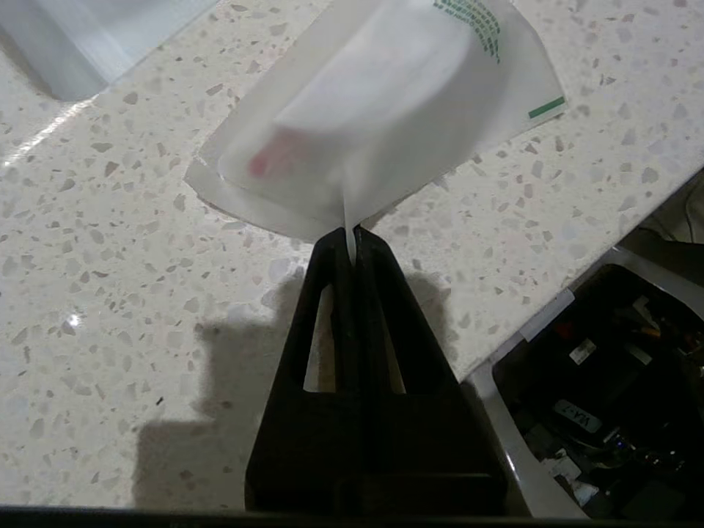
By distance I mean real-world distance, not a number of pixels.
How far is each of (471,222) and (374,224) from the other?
0.086ft

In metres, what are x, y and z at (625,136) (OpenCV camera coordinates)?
(0.075, -0.035, 0.138)

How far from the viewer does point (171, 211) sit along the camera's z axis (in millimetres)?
130

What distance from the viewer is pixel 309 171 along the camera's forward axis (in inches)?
5.01

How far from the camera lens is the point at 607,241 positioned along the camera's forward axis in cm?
13.4

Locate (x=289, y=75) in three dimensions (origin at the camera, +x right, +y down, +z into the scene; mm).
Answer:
(-17, -52, 131)

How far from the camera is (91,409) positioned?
0.396 ft

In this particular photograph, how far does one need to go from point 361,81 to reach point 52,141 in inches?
3.55

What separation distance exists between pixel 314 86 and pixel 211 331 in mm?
71

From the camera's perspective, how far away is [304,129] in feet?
0.41

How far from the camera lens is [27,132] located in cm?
13.1

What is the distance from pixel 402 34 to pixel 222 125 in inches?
2.12

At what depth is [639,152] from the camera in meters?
0.14

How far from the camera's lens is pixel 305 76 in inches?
5.09

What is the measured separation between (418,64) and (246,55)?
5.0 cm

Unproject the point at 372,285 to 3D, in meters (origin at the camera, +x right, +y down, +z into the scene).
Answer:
(0.004, 0.005, 0.107)

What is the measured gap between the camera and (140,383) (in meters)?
0.12

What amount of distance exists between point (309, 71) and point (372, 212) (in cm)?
4.2
